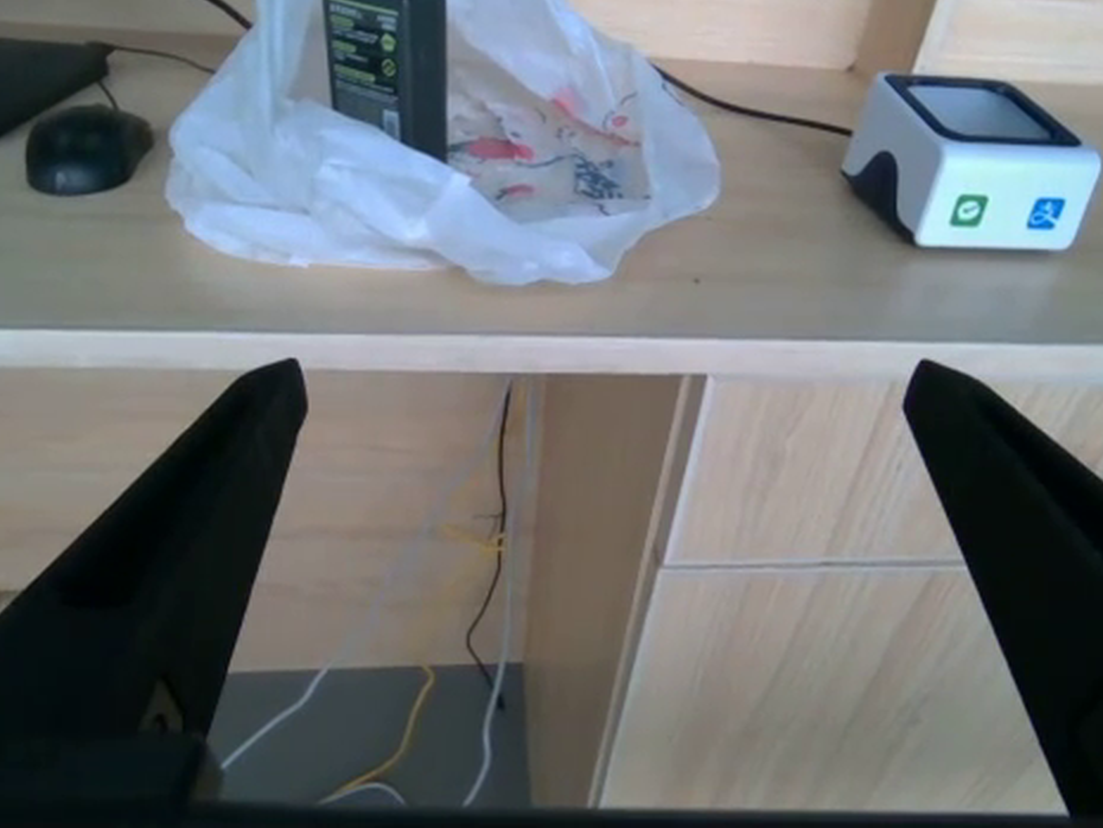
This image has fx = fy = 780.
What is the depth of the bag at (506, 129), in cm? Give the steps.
Physical size ≈ 30.2 cm
Edge pixels: (171, 129), (703, 129)
Apparent size = 703 - 171 = 532 px
Depth = focal length × physical size / apparent size = 780 × 30.2 / 532 = 44.3 cm
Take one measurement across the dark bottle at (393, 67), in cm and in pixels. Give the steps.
Physical size ≈ 6.6 cm
Edge pixels: (331, 70), (445, 65)
Apparent size = √((445 - 331)² + (70 - 65)²) = 114 px
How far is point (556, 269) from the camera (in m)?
0.33
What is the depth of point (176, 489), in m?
0.10
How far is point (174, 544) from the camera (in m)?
0.09
